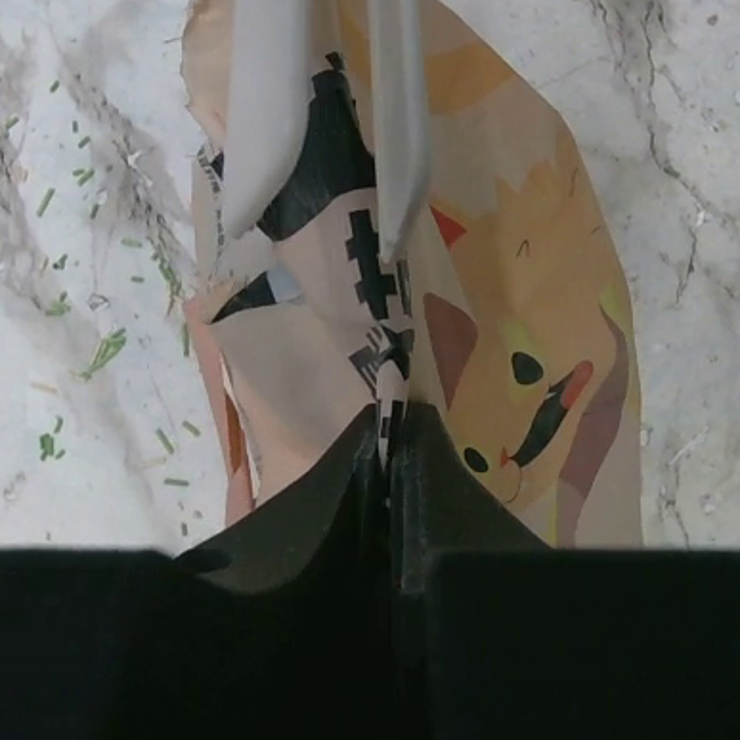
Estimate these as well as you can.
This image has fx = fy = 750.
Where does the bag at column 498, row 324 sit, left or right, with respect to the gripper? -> Right
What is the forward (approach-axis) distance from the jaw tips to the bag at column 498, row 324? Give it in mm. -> About 28 mm
